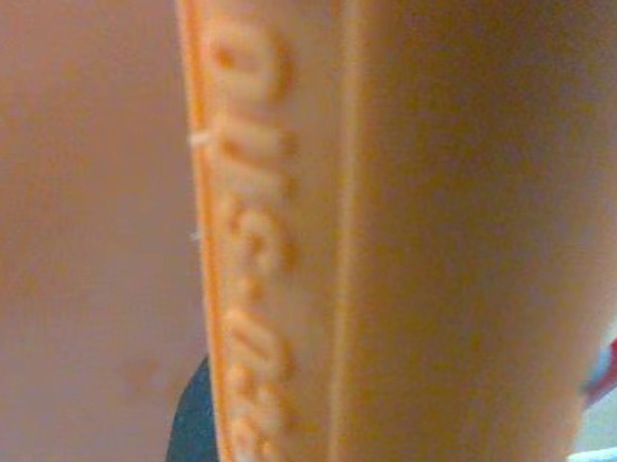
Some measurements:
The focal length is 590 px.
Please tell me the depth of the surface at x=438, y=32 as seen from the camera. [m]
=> approximately 0.04 m
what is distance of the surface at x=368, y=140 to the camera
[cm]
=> approximately 5 cm
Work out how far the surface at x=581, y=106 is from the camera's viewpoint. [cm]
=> approximately 4 cm
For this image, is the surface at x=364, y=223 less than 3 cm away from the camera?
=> no
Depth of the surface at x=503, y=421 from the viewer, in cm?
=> approximately 6 cm
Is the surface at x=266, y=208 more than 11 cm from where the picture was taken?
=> no
